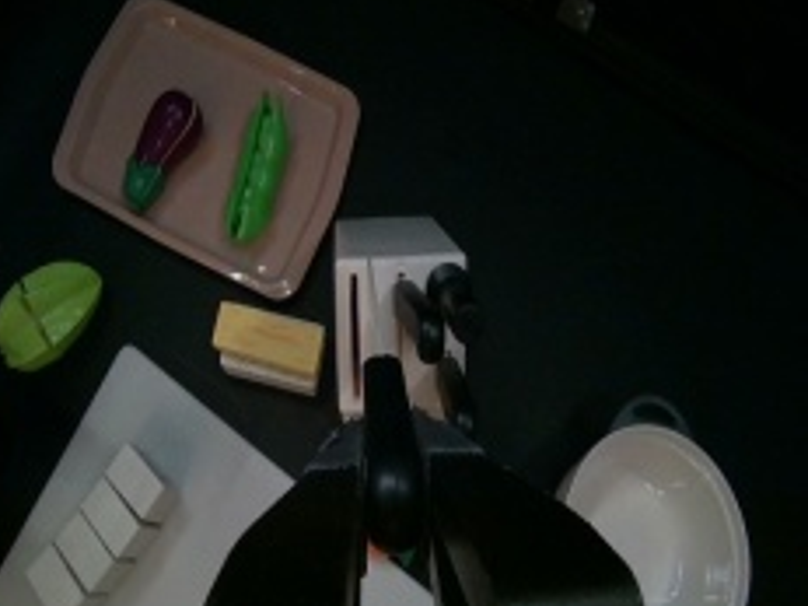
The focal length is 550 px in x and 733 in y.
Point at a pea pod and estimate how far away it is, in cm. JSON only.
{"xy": [253, 194], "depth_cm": 41.8}
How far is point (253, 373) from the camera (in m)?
0.403
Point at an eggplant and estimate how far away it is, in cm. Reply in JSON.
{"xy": [173, 127], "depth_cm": 42.0}
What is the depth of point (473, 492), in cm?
9.9
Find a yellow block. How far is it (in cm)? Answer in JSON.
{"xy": [292, 345], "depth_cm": 39.3}
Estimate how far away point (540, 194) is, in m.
0.444
